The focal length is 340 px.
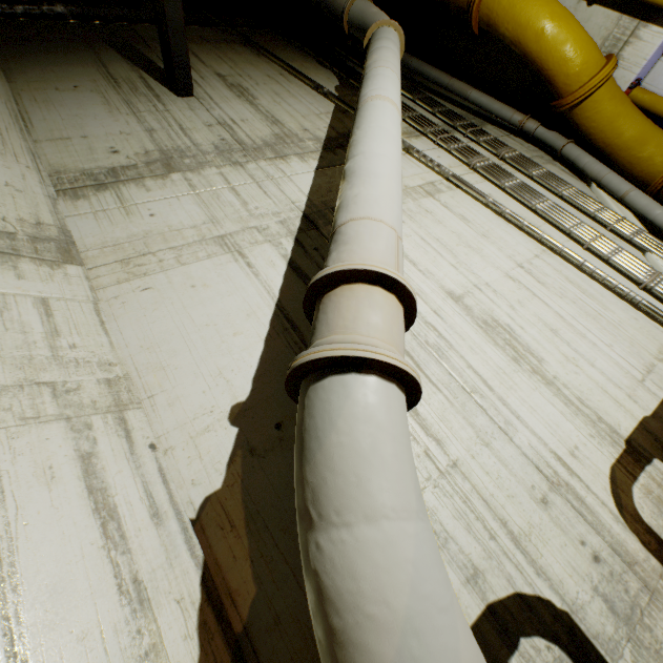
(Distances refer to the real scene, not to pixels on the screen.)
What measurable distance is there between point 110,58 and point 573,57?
25.0 feet

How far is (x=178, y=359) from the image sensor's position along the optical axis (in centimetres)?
266

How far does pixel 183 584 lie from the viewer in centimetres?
180

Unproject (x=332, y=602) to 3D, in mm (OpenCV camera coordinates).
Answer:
(3, 836, 1042)

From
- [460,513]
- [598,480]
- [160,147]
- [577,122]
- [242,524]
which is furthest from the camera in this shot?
[577,122]

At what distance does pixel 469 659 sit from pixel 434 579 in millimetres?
205

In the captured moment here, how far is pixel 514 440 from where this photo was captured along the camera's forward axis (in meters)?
2.76

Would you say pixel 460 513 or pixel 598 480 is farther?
pixel 598 480

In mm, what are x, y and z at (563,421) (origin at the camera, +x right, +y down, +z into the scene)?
(2038, 791, 2959)

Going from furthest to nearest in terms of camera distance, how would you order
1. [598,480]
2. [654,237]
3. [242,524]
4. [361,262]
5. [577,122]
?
[577,122], [654,237], [598,480], [242,524], [361,262]

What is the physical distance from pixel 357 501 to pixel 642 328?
15.0 feet

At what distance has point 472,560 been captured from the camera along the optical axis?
2193 millimetres

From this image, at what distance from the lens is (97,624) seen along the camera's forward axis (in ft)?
4.91

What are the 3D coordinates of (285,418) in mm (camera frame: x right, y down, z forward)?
(-348, 654, 2530)

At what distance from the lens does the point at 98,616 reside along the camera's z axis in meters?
1.52

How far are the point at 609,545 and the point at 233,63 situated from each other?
29.2 feet

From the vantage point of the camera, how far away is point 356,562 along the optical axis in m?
1.05

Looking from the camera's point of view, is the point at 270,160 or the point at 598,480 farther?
the point at 270,160

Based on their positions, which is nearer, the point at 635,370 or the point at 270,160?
the point at 635,370

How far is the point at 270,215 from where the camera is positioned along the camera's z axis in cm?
395

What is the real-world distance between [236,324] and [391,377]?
1.88 metres

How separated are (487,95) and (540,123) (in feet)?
4.03

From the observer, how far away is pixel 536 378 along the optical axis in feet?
10.5
